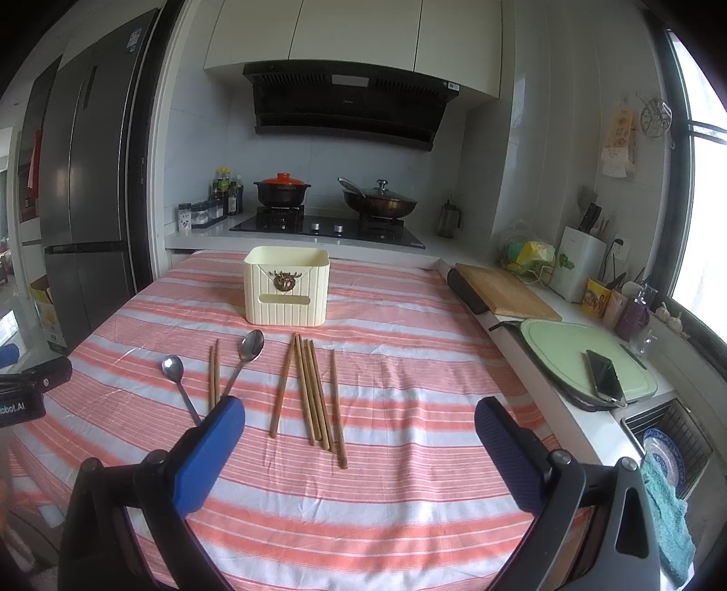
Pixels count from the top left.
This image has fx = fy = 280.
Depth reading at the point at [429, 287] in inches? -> 31.6 inches.
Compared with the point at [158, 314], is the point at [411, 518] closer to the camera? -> Yes.
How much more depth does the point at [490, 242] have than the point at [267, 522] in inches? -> 30.8 inches.
